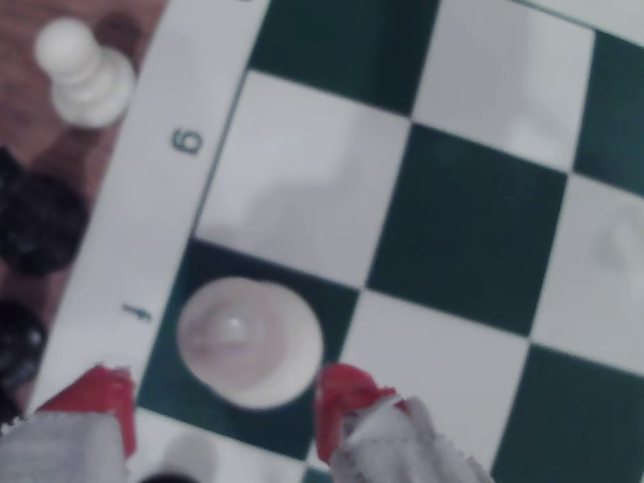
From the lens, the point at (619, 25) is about 17.7 centimetres away.
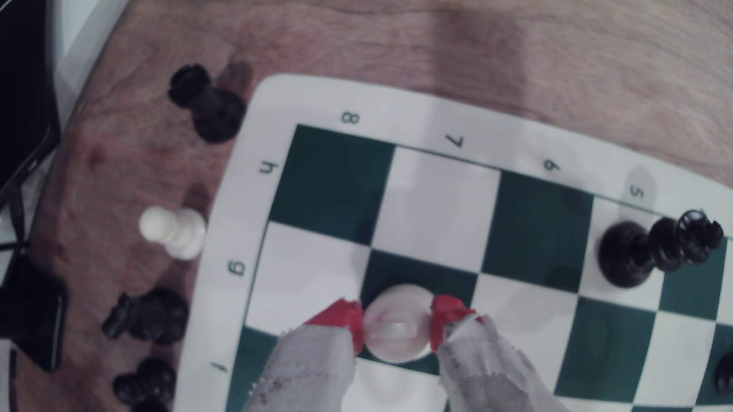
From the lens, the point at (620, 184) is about 15.9 centimetres away.
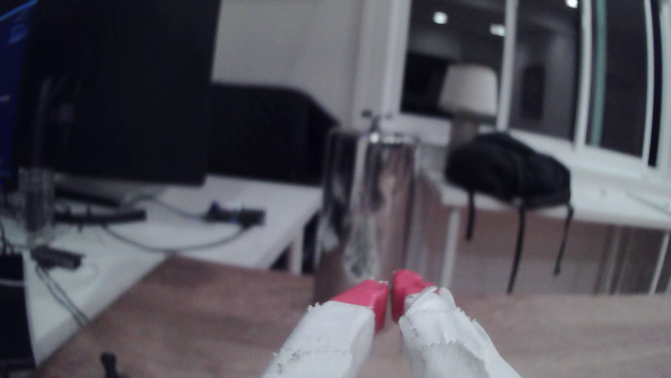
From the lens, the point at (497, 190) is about 52.3 centimetres away.
